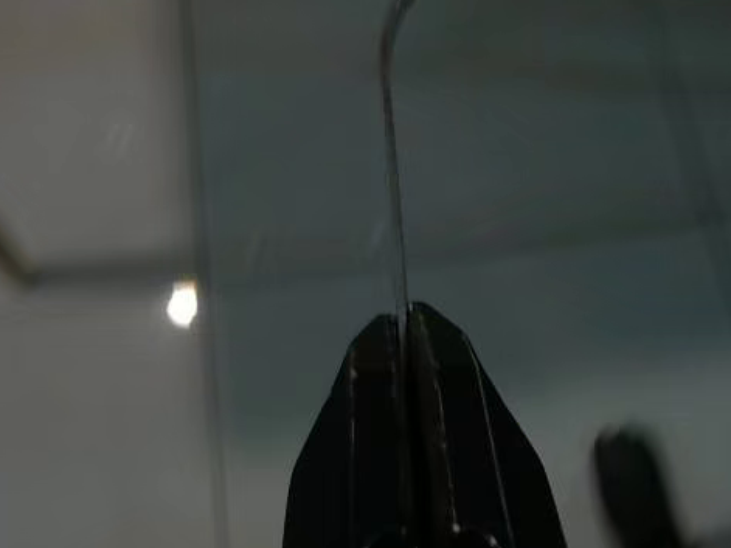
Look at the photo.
- Tell me how far it is between the surface at 592,534 and the surface at 433,351.
- 0.670 metres
- Give the depth of the surface at 118,118 relative to the camera.
- 0.816 metres
- So is the surface at 675,491 further from the camera than 1.6 metres, would you say? True or false?
- False
